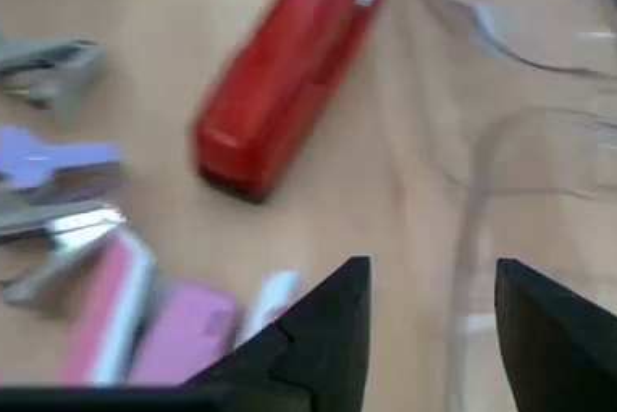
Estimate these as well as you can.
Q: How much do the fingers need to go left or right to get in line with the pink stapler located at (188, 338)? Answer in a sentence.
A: The left-right offset of the pink stapler located at (188, 338) with respect to the end effector is 86 millimetres left.
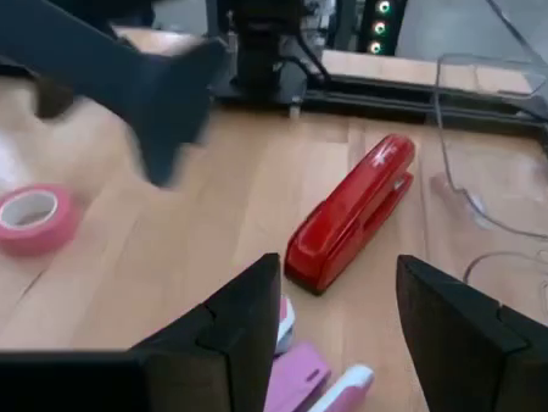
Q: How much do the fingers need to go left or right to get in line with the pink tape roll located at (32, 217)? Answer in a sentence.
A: The left-right offset of the pink tape roll located at (32, 217) with respect to the end effector is 248 millimetres left.
